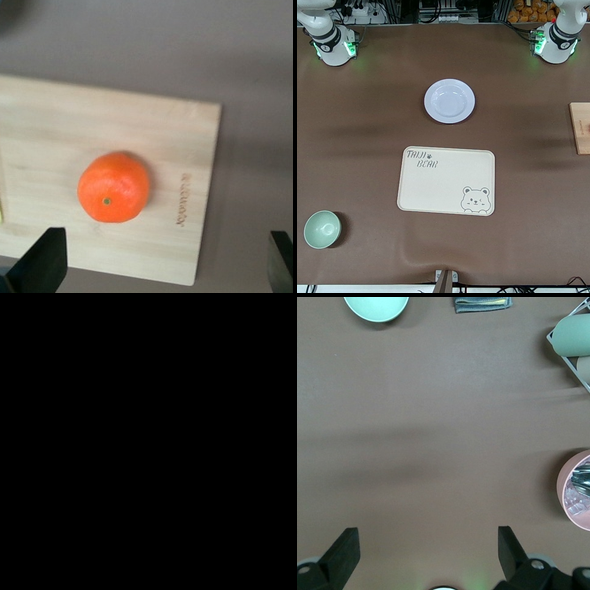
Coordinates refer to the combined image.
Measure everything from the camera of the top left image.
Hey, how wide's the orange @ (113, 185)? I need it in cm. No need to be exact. Approx. 7 centimetres.
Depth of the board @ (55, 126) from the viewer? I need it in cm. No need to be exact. Approx. 39 centimetres.
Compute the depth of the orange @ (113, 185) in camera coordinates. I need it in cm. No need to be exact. Approx. 35 centimetres.
